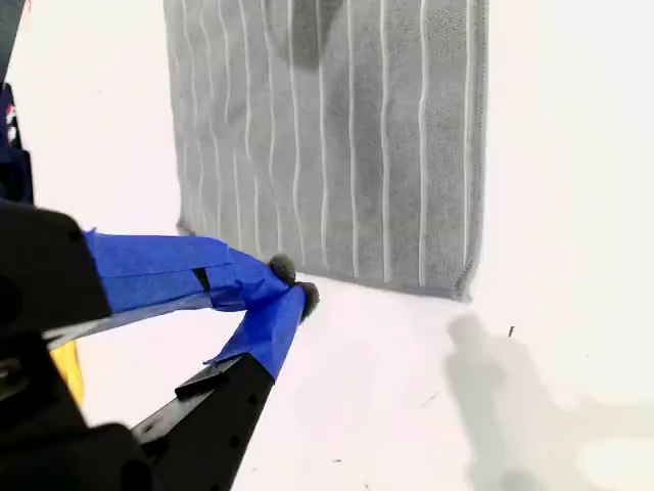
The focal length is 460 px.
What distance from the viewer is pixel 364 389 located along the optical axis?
0.810 ft

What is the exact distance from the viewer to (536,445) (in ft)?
0.626

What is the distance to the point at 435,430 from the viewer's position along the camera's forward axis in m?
0.220

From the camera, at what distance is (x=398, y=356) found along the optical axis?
23.3 cm

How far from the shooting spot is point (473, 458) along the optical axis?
208mm

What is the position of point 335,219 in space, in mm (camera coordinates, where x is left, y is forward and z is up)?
(-3, 260, 14)

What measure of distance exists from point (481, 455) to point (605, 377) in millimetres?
65

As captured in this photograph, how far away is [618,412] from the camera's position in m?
0.172

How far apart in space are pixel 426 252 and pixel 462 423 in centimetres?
8.0

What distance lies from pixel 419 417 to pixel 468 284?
7.1cm

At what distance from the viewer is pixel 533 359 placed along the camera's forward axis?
19.2cm

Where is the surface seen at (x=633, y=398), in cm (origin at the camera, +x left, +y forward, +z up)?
(-11.1, 16.9, -5.6)

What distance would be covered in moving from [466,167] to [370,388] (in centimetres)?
12.3

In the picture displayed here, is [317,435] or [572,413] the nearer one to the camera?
[572,413]

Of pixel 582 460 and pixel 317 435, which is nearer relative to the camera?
pixel 582 460

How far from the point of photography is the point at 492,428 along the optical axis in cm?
20.3

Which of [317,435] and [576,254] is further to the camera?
[317,435]

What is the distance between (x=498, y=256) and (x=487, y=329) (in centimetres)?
3.3

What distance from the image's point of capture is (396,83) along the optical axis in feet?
0.716

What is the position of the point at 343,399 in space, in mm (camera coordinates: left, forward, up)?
(-7, 256, -86)
